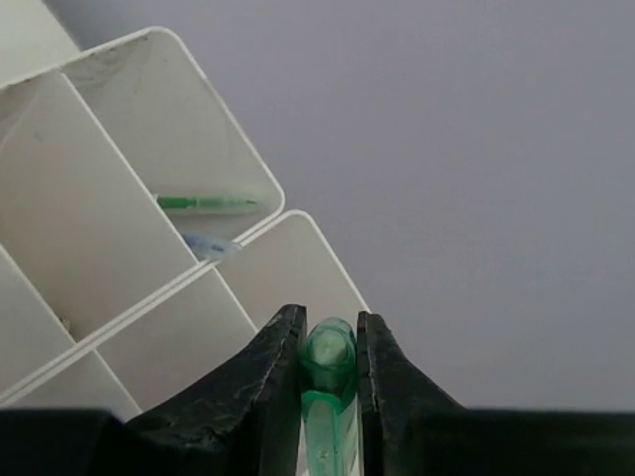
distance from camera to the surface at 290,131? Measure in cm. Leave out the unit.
41.0
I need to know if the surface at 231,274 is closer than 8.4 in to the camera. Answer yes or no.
no
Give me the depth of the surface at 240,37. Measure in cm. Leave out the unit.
39.6
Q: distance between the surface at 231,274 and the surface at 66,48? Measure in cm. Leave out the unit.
22.0
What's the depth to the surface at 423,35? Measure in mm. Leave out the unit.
349
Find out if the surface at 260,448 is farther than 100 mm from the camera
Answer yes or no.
no
